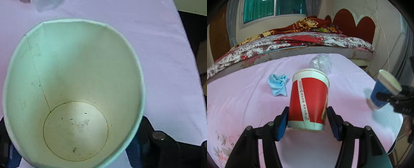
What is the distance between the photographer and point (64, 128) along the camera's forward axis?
125 mm

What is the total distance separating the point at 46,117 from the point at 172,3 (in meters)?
0.288

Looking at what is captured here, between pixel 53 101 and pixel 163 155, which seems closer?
pixel 163 155

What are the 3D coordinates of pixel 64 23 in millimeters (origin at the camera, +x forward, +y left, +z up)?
(94, 21, 32)

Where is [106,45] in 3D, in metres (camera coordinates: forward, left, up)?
(0.098, -0.002, 0.021)

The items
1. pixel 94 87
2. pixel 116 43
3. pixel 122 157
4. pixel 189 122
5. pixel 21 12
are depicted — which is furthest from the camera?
pixel 21 12

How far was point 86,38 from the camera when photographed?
0.099 m

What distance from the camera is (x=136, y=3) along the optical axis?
273 millimetres

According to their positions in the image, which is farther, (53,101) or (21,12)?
(21,12)

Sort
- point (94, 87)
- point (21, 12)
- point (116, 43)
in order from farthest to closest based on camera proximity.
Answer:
1. point (21, 12)
2. point (94, 87)
3. point (116, 43)

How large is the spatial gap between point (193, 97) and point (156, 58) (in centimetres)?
6.6

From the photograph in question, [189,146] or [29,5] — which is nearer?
[189,146]

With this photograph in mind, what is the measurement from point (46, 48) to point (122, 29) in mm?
159

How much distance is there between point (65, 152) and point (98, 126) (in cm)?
2.9

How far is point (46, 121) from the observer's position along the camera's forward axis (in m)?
0.124

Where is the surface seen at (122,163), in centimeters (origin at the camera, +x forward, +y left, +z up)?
(15.3, -1.9, -7.0)

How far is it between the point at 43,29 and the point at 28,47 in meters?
0.013

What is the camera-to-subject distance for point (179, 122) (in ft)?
0.581

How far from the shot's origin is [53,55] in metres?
0.103

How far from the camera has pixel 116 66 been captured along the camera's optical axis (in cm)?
10.0

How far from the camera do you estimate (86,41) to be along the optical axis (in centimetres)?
10.0

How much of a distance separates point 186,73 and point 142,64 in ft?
0.190

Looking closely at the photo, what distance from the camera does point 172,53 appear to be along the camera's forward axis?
0.738ft
